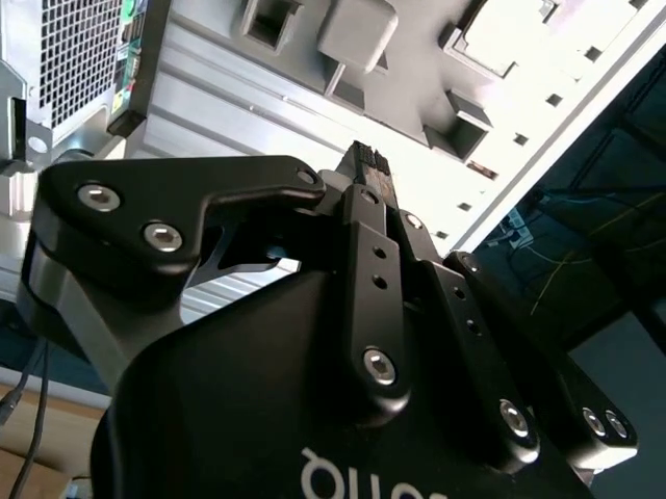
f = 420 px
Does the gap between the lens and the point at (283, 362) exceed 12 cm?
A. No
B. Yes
A.
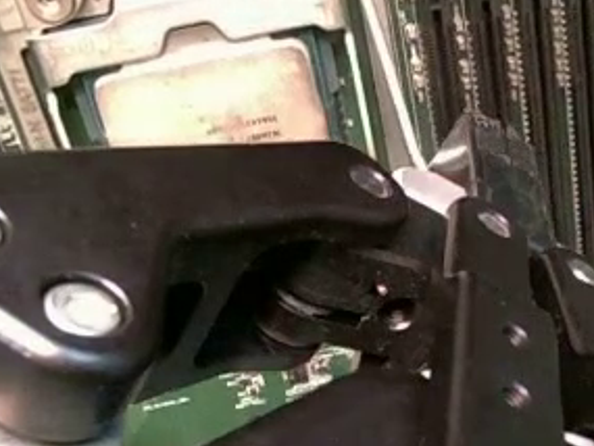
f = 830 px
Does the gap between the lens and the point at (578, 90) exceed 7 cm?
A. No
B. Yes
B.
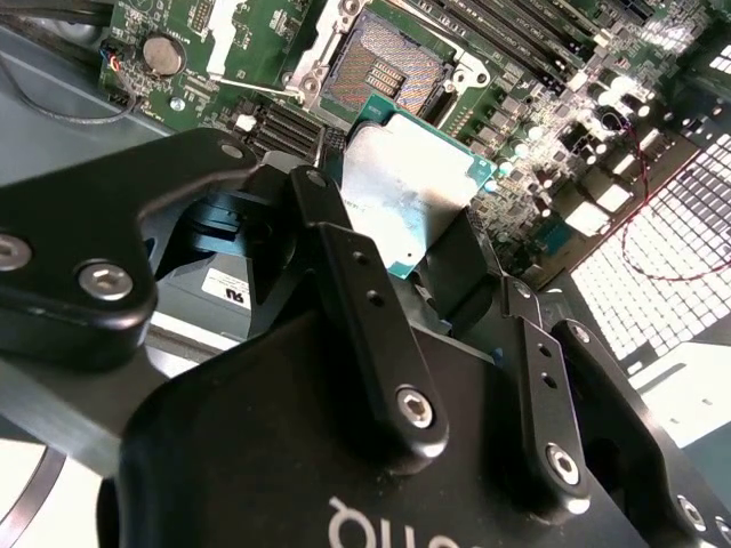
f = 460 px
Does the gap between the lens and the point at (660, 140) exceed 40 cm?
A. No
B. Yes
A.
